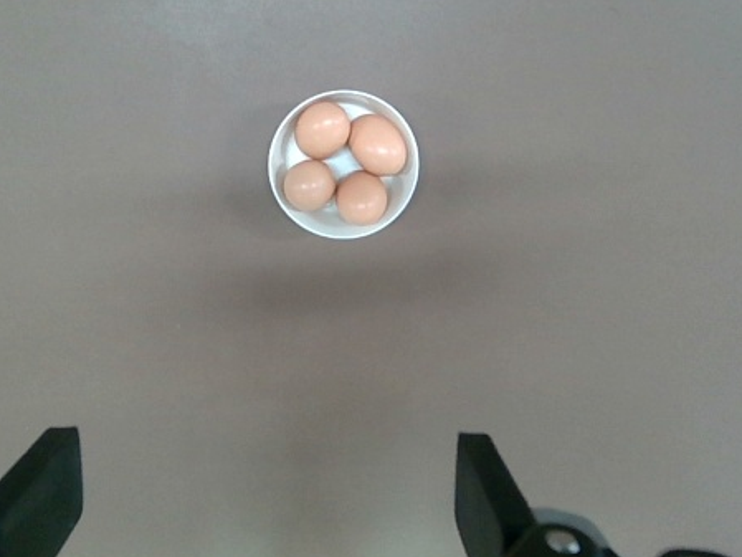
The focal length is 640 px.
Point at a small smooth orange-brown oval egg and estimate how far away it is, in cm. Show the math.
Pixel: (321, 131)
Edge pixels: (302, 149), (342, 109)
Apparent size = √((342 - 302)² + (149 - 109)²) = 57 px
Physical size ≈ 4.6 cm
Distance from the camera = focal length × physical size / apparent size = 640 × 4.6 / 57 = 51.6 cm
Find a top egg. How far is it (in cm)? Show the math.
Pixel: (375, 142)
Edge pixels: (353, 121), (401, 168)
Apparent size = √((401 - 353)² + (168 - 121)²) = 67 px
Physical size ≈ 5.4 cm
Distance from the camera = focal length × physical size / apparent size = 640 × 5.4 / 67 = 51.6 cm
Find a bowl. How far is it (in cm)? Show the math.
Pixel: (321, 222)
Edge pixels: (268, 164), (418, 164)
Apparent size = 418 - 268 = 150 px
Physical size ≈ 12.2 cm
Distance from the camera = focal length × physical size / apparent size = 640 × 12.2 / 150 = 52.1 cm
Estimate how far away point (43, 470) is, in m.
0.129
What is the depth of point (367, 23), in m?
0.527
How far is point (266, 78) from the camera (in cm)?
53.7
